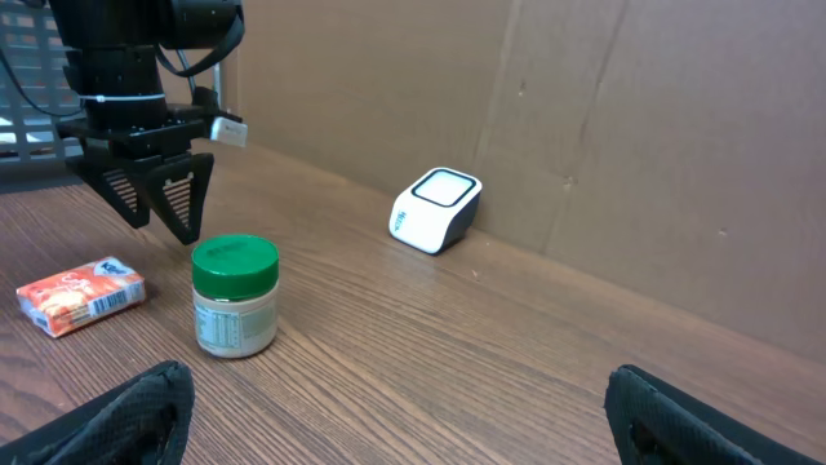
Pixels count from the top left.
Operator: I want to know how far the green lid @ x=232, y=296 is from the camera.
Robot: 31.8 centimeters
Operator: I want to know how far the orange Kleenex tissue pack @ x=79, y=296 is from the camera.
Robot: 34.8 centimeters
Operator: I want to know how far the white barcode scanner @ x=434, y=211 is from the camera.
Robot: 56.5 centimeters
